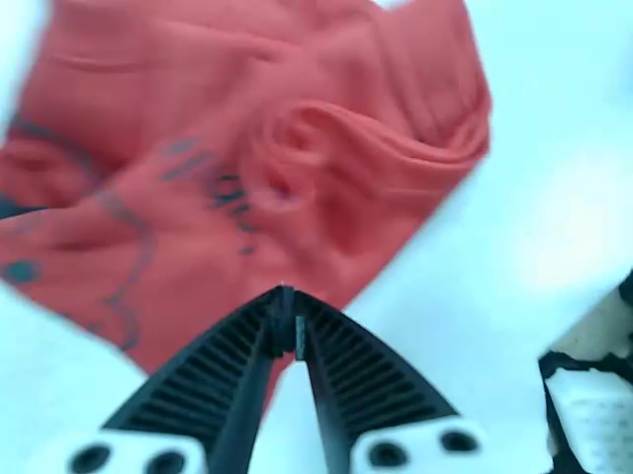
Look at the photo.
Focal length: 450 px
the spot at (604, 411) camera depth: 0.199m
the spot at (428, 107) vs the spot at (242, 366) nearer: the spot at (242, 366)
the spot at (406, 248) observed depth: 0.187m
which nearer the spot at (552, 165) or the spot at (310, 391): the spot at (552, 165)
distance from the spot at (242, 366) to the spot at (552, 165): 0.142m
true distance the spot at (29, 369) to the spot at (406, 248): 0.186m
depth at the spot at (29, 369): 0.213m
